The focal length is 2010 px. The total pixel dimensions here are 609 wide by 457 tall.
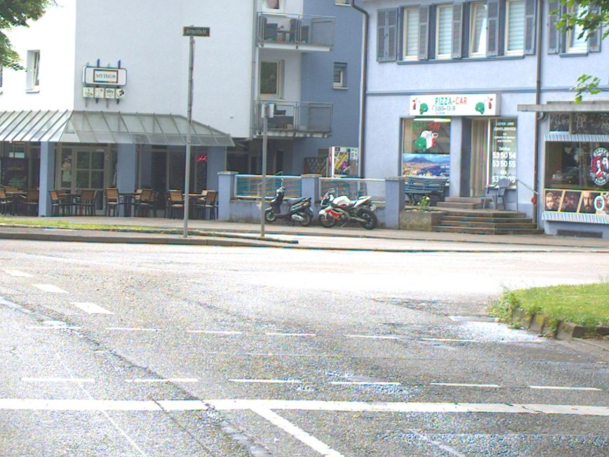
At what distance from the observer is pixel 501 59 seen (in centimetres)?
5776

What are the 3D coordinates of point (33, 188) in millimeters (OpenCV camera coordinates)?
(-9095, -1331, 67247)

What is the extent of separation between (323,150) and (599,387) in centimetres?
5399

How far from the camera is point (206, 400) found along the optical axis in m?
12.7

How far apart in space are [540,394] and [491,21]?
4551cm

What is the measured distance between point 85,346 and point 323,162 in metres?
52.4

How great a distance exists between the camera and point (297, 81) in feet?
223

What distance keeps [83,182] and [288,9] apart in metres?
9.70

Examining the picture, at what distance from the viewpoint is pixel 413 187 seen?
185 feet

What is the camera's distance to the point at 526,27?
57353mm

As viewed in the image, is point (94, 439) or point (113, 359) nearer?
point (94, 439)

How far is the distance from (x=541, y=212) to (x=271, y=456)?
4631cm

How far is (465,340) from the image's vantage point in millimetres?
18328

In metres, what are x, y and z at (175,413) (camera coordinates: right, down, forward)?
(-0.77, 1.10, 11.99)

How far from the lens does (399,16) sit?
203ft

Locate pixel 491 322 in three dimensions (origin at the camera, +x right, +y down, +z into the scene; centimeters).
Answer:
(196, 97, 2119)

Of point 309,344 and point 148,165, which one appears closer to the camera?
point 309,344

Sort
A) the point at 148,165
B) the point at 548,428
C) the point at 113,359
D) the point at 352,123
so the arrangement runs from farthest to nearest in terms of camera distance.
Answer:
1. the point at 352,123
2. the point at 148,165
3. the point at 113,359
4. the point at 548,428

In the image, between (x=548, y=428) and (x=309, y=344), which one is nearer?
(x=548, y=428)

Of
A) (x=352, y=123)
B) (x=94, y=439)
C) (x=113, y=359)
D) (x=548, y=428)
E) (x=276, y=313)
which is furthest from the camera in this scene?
(x=352, y=123)

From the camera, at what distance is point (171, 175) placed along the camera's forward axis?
72.9m

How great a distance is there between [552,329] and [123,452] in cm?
950

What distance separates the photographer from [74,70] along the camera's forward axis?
211ft
